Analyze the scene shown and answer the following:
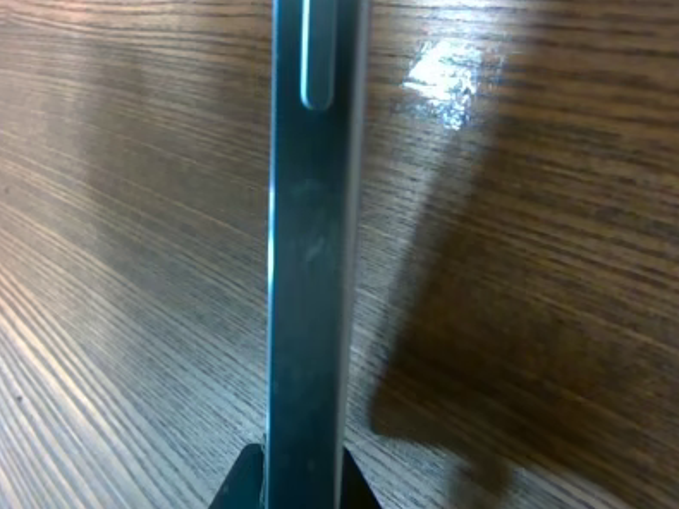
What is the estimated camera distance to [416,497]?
0.408 feet

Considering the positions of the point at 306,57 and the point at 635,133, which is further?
the point at 635,133

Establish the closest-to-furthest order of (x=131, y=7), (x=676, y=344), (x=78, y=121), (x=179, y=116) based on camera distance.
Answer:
(x=676, y=344) → (x=179, y=116) → (x=131, y=7) → (x=78, y=121)

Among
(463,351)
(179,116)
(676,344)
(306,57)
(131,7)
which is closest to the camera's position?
(306,57)

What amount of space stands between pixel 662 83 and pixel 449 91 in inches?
1.61

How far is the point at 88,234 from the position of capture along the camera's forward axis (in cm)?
22.0

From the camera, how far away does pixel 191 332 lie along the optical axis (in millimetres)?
176

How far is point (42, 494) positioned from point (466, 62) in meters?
0.243

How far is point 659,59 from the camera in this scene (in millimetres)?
102

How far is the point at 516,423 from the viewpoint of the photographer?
112 millimetres

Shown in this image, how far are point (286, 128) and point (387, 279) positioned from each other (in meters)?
0.076

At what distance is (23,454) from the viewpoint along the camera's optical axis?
0.246m

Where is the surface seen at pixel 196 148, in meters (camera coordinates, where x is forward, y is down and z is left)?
(0.180, -0.034, 0.047)

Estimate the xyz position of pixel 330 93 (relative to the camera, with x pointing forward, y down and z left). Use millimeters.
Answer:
(61, -17, 1)

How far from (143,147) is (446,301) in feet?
0.429

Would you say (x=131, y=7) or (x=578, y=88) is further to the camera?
(x=131, y=7)

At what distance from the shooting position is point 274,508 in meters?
0.068

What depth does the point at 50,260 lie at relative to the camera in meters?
0.240

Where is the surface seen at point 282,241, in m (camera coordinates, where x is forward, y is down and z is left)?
(0.064, -0.001, 0.007)

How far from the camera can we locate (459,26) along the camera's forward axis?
12.5 centimetres

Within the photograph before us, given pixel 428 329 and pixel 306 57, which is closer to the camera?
pixel 306 57

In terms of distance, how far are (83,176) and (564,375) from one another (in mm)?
199

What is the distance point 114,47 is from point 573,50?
0.176 meters
